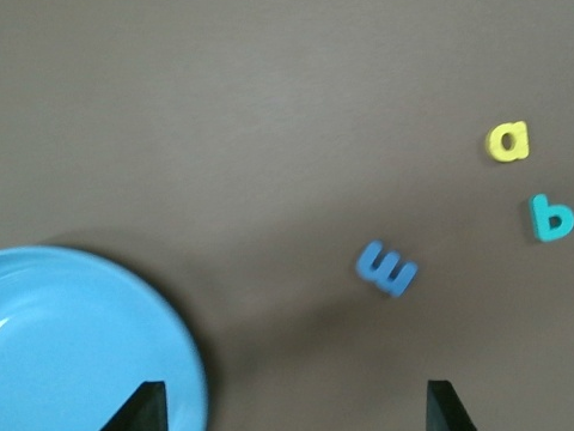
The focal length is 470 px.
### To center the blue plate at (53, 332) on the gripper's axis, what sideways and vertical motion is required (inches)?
6.6 in left, 0.9 in down

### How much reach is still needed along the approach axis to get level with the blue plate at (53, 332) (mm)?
Approx. 132 mm

